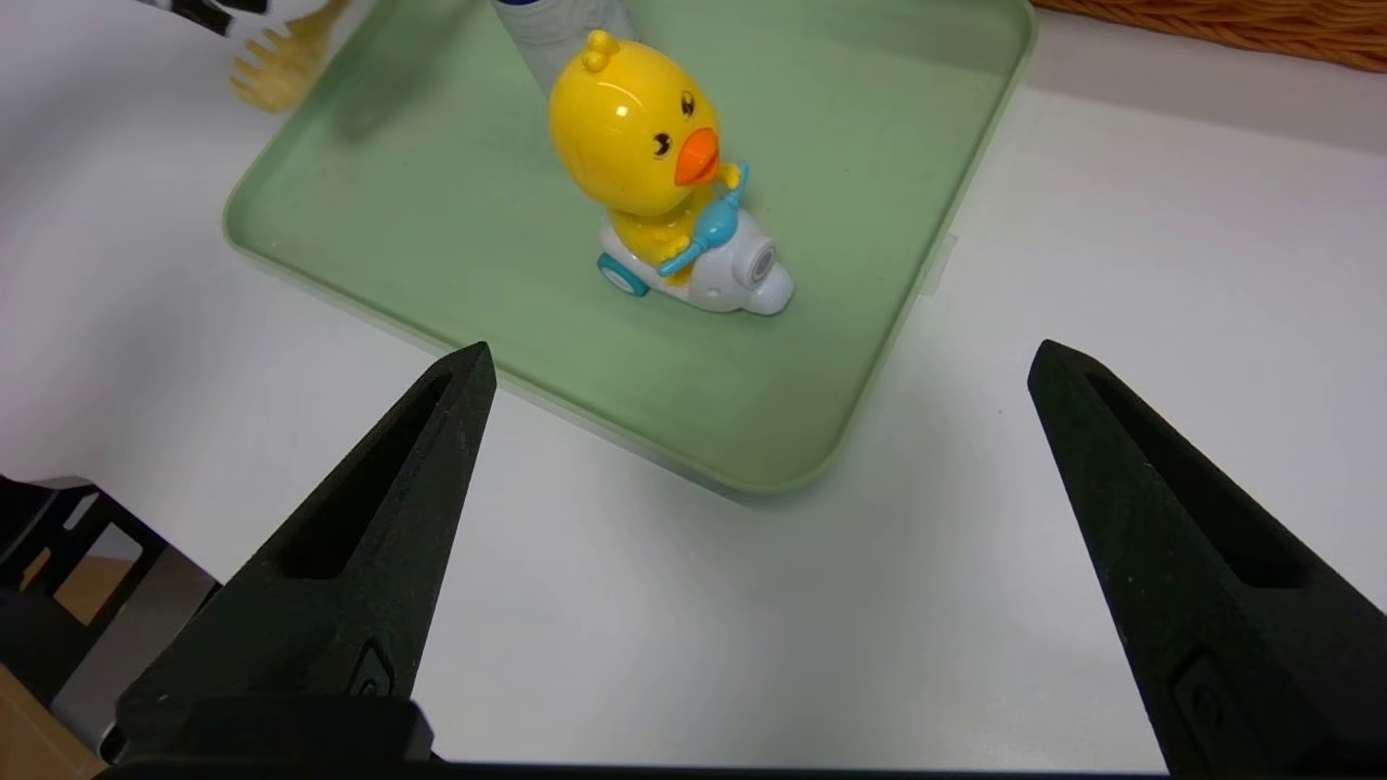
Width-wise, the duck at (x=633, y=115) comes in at 6.9 centimetres.
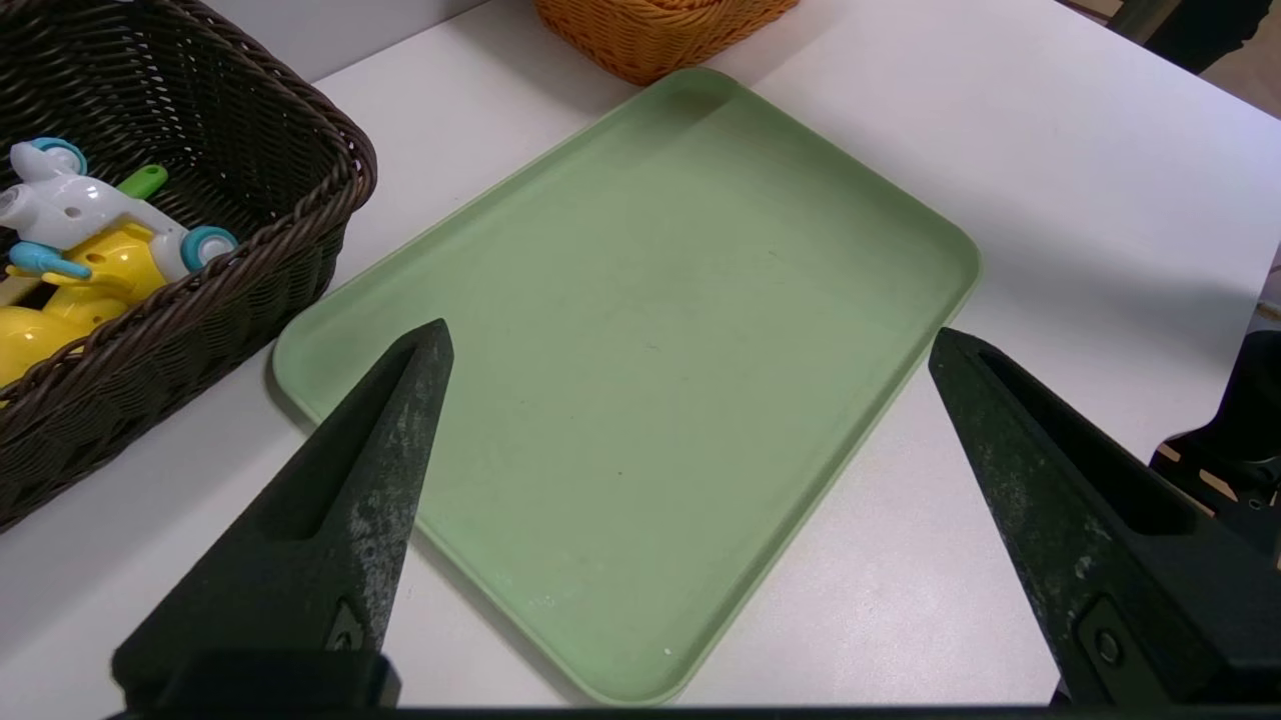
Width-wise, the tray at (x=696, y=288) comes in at 27.2 centimetres.
